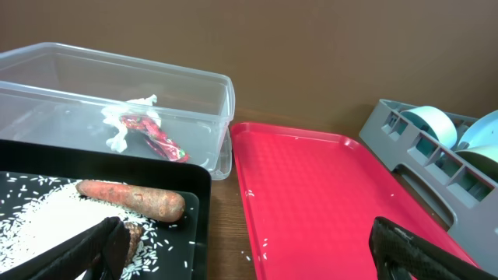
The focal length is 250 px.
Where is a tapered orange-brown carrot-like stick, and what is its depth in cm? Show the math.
Location: (158, 203)
Opposite edges: (77, 183), (183, 210)
Size in pixels = sqrt((183 - 77)**2 + (210 - 183)**2) = 109 px
True size ~ 13.0 cm
Distance from the camera = focal length * true size / size in pixels = 250 * 13.0 / 109 = 29.8 cm
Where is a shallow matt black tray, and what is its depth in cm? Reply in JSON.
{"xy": [32, 159], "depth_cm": 29.8}
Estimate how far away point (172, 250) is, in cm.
26.3
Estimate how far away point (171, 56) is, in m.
0.551
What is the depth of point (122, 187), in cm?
28.6
